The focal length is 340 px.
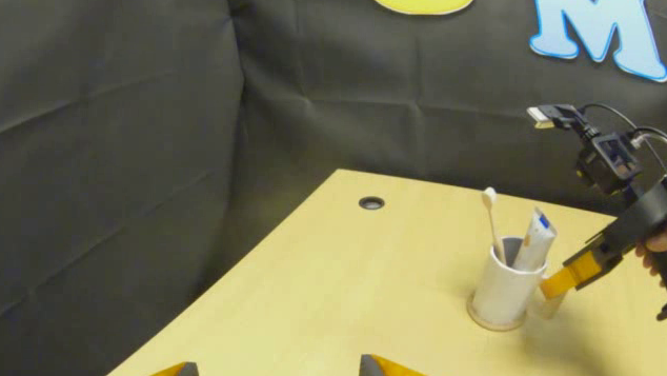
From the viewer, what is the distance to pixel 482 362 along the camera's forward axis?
34.9cm

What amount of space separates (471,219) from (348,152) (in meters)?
0.45

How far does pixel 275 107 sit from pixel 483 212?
2.315 ft

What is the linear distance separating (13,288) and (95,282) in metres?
0.23

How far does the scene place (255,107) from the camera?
1065 millimetres

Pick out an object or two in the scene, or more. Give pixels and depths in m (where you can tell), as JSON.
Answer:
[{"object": "toothbrush", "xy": [490, 205]}, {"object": "cup", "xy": [503, 290], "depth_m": 0.394}]

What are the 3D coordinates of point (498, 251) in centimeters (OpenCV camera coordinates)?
(23.0, 9.1, 41.7)

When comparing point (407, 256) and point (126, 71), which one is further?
point (126, 71)

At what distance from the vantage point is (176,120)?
85.2cm

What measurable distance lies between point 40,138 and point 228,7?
77.4cm

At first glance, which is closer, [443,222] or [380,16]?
[443,222]

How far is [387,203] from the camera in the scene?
2.510 ft

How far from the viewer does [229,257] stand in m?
1.14

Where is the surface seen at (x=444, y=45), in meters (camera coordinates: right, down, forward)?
(0.303, -0.419, 0.776)

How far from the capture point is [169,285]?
888mm

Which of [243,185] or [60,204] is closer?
[60,204]

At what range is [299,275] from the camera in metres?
0.54

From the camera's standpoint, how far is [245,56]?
3.281 feet
